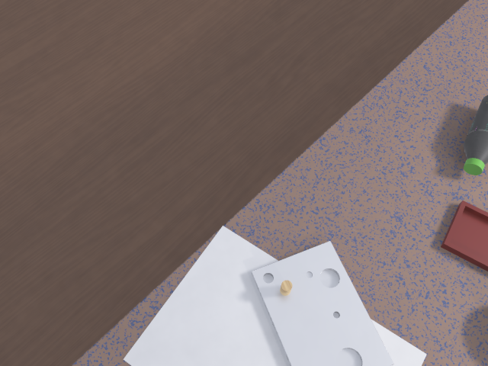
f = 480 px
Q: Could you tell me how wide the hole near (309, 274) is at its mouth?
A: 1.0 cm
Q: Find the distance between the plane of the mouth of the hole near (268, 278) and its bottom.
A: 0.9 cm
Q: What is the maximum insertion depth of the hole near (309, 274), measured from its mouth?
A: 0.3 cm
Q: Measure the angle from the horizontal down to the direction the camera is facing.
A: 62°
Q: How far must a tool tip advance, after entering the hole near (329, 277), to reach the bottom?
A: 0.9 cm
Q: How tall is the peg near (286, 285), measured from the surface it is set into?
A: 2.7 cm
